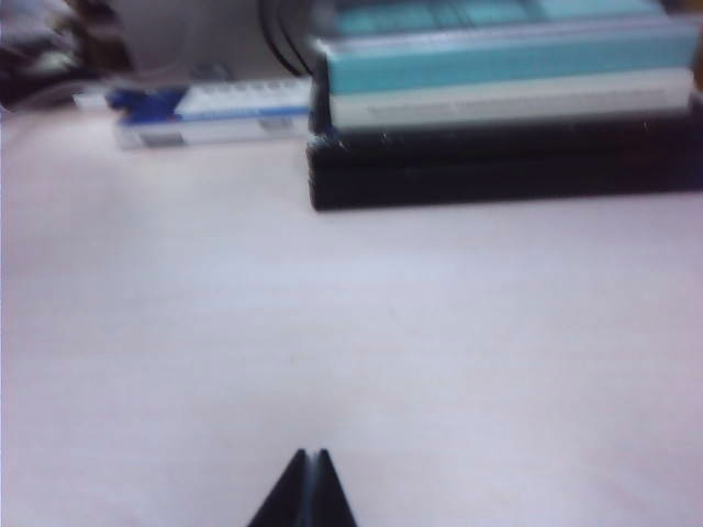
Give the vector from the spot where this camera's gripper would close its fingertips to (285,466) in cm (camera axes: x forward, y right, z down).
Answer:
(12.1, -2.2, 5.1)

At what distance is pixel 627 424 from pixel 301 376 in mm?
151

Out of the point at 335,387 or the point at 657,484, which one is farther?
the point at 335,387

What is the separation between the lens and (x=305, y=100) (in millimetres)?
489

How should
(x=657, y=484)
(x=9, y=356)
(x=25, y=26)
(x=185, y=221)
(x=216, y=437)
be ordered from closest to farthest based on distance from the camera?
(x=657, y=484) < (x=216, y=437) < (x=9, y=356) < (x=185, y=221) < (x=25, y=26)

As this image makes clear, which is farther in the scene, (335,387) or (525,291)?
(525,291)

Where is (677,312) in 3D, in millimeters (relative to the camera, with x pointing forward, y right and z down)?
(269, 171, 27)

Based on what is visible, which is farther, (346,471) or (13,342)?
(13,342)

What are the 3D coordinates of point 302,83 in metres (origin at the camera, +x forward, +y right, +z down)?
(0.528, -0.058, -0.188)

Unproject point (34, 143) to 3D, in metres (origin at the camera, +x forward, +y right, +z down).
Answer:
(0.515, -0.332, -0.122)

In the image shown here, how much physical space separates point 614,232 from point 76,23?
64.5 centimetres

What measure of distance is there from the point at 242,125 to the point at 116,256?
182 mm

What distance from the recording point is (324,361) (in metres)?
0.260

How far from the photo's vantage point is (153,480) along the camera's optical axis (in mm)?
216

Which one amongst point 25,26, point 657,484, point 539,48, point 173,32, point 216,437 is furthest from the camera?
point 25,26

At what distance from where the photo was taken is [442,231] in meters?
0.342

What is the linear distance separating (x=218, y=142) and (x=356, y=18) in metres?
0.170

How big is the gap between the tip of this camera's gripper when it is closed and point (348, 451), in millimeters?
132

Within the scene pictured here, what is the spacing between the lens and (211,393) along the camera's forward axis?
249 mm

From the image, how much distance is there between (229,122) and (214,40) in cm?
15.1

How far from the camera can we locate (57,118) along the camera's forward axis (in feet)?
1.858

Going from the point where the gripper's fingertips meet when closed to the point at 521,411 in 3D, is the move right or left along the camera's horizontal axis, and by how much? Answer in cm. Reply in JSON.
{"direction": "right", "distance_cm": 8.3}

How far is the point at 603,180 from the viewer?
1.164ft

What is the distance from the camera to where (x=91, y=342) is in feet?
0.933

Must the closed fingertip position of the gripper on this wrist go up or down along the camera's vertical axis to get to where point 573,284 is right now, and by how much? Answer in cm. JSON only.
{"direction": "up", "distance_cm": 2.4}

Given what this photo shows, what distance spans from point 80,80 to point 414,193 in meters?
0.463

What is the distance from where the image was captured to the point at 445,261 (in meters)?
0.317
